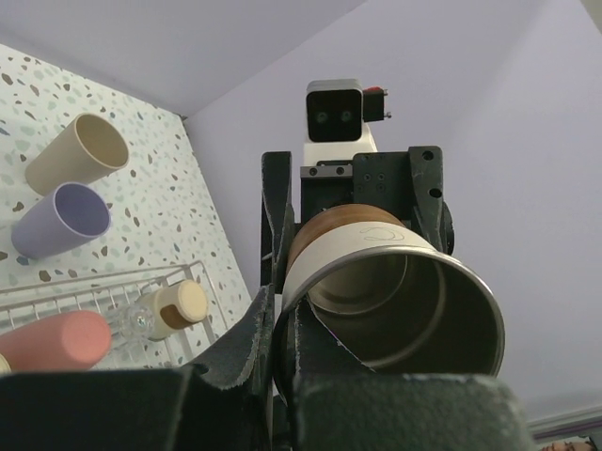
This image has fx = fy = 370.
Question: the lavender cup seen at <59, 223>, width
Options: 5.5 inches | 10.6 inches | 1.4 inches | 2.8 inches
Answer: 2.8 inches

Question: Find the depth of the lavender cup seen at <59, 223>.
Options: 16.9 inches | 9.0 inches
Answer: 16.9 inches

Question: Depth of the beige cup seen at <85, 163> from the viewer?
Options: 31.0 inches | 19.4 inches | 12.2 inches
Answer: 19.4 inches

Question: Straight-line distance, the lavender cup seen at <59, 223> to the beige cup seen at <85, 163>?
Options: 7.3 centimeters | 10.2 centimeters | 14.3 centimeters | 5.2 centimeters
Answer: 10.2 centimeters

